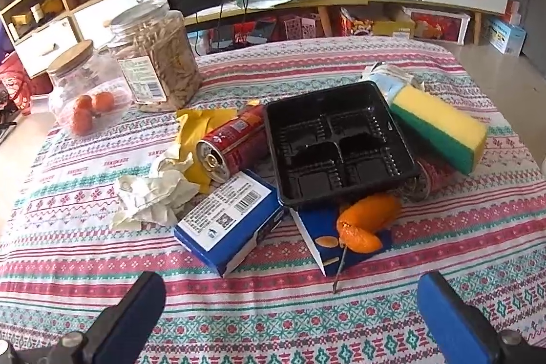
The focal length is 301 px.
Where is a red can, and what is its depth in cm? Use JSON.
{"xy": [233, 149], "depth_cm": 26.6}
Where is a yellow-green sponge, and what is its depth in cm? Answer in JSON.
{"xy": [440, 127], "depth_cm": 21.8}
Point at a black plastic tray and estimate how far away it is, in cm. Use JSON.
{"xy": [338, 149], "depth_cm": 24.9}
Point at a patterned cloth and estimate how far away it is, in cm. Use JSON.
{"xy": [284, 352], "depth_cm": 20.1}
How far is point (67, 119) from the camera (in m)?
0.357
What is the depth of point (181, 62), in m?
0.366
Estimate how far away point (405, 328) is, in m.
0.203
